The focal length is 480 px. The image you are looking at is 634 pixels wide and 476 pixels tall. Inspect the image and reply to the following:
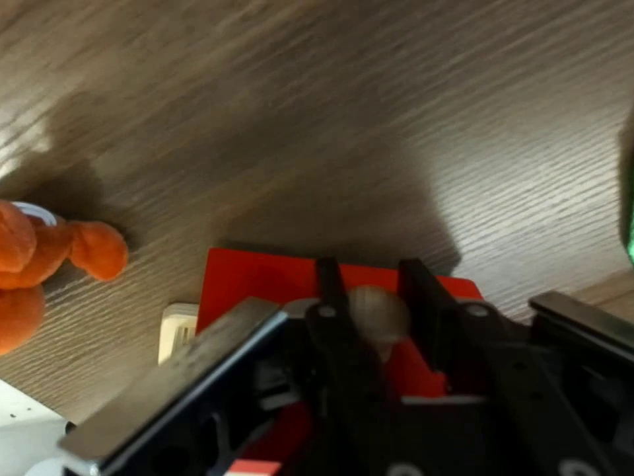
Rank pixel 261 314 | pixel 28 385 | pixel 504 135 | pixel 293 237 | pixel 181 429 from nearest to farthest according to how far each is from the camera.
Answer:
pixel 181 429 → pixel 261 314 → pixel 504 135 → pixel 293 237 → pixel 28 385

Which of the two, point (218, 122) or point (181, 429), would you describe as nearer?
point (181, 429)

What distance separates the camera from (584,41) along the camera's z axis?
153 millimetres

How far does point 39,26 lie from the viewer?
14.5 centimetres

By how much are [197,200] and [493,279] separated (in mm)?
132

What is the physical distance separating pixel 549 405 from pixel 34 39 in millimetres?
169

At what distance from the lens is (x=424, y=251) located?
0.679ft

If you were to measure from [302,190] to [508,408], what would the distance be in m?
0.12

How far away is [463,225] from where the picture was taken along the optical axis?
7.82 inches

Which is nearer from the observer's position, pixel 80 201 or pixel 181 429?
pixel 181 429

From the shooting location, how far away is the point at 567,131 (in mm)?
173

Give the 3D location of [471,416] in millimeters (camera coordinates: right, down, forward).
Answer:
(30, 34, 94)

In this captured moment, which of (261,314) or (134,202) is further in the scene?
(134,202)

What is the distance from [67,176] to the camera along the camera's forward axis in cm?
17.9

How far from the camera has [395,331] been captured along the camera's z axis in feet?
0.49

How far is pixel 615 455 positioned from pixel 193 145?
14.7 centimetres

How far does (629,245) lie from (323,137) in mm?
134

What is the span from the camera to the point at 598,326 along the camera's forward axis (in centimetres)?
12.0

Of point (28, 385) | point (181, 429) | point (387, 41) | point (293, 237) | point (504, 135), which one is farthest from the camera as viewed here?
point (28, 385)

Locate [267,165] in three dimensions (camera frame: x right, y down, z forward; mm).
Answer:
(-18, -27, 178)

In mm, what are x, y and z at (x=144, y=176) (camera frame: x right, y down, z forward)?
(-65, -23, 180)

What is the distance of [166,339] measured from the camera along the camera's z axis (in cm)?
22.6

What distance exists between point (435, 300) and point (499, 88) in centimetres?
7.5
